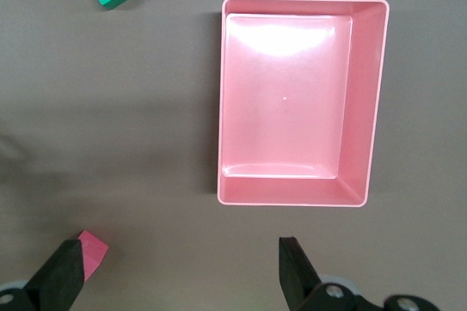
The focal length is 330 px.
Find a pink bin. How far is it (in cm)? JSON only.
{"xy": [369, 94], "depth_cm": 51.6}
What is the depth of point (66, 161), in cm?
63.5
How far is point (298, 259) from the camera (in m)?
0.125
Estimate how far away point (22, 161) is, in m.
0.637
